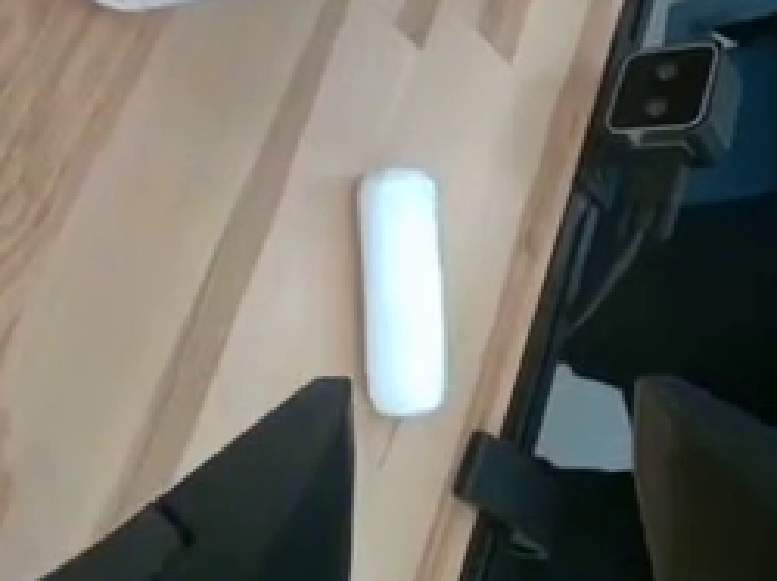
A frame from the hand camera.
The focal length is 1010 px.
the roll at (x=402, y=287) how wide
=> ~28 mm
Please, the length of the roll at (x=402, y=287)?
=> ~81 mm
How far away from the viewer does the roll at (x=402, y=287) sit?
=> ~324 mm
